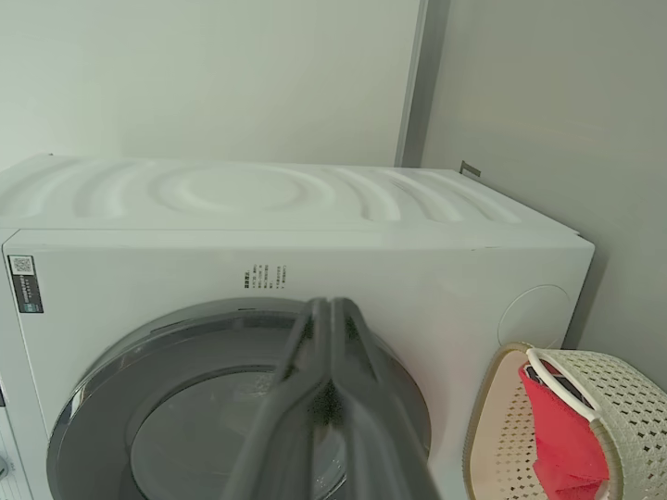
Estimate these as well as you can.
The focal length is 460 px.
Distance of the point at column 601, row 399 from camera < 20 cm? no
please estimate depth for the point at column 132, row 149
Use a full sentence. From the viewpoint of this photo, the point at column 132, row 149 is 90.7 cm away.
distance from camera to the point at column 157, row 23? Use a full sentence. The distance between the lens and the point at column 157, row 23 is 83.6 cm.
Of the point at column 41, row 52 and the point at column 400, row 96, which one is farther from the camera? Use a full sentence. Seen from the camera, of the point at column 400, row 96 and the point at column 41, row 52 the further one is the point at column 400, row 96.
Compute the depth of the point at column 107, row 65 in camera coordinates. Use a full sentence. The point at column 107, row 65 lies at roughly 84.0 cm from the camera.
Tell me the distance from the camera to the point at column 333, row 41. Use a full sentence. From the viewpoint of this photo, the point at column 333, row 41 is 91.4 cm away.
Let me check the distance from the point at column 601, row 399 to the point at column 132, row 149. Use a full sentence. Between the point at column 601, row 399 and the point at column 132, row 149, the distance is 88.0 cm.
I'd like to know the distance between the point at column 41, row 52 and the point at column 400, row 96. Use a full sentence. Measured in 3D, the distance from the point at column 41, row 52 to the point at column 400, row 96 is 69.5 cm.
